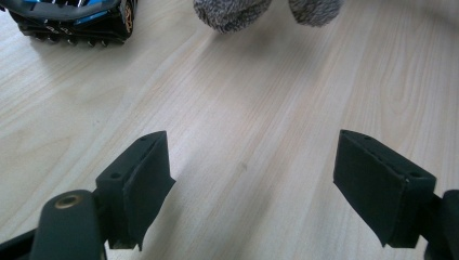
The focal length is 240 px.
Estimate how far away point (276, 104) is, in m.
0.160
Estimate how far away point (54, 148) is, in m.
0.121
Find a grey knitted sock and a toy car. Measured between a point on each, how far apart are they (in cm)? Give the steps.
Grey knitted sock: at (228, 15), depth ~ 14.8 cm
Toy car: at (93, 21), depth ~ 13.3 cm
Offset across the image ~ 7.8 cm
Depth offset = 14.8 - 13.3 = 1.5 cm
Total distance = sqrt(offset across the image**2 + depth offset**2) = sqrt(7.8**2 + 1.5**2) = 7.9 cm
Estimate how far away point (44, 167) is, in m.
0.116
